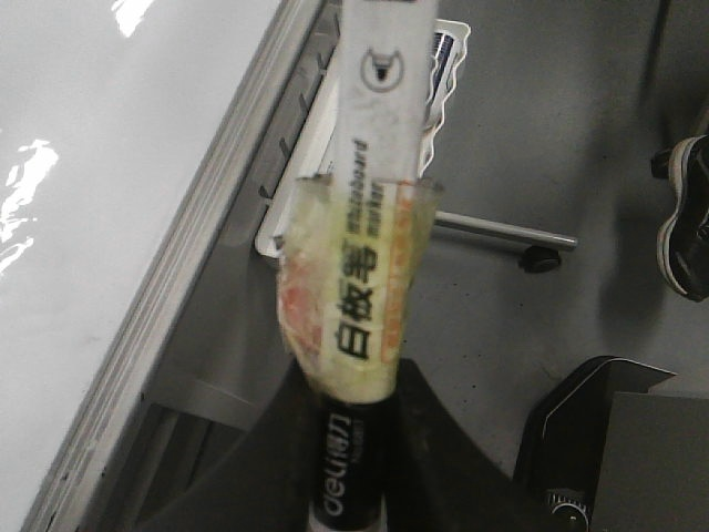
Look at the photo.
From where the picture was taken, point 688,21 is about 130.8 cm away.
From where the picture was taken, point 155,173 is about 21.6 cm away.
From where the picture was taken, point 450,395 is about 102.6 cm away.
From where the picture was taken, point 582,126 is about 122.7 cm away.
